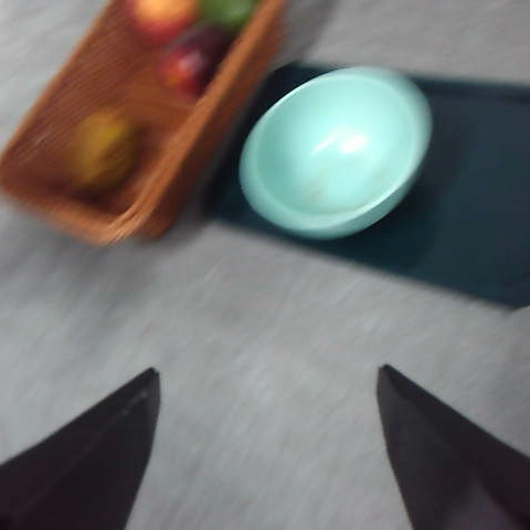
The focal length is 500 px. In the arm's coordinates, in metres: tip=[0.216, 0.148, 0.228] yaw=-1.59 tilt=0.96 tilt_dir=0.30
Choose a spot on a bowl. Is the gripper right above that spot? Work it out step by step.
Bowl: at (337, 149)
Going straight down, the gripper lands at: (410, 480)
Error right in the image ≈ -0.019 m
Error up in the image ≈ 0.239 m
Image right, in the arm's axes = (cos(yaw), sin(yaw)) = (cos(-1.59), sin(-1.59)) = (-0.019, -1.000)
Image up, in the arm's axes = (-sin(yaw), cos(yaw)) = (1.000, -0.019)
Move = error right · image right + error up · image up = -0.019 · (-0.019, -1.000) + 0.239 · (1.000, -0.019) = (0.239, 0.014) m
Goal = tip + move = (0.216, 0.148) + (0.239, 0.014) = (0.455, 0.162) m
Distance to move = √(0.239² + 0.014²) = 0.239 m
Lined up (within 0.02 m)? 0.239 ≥ 0.02, so no
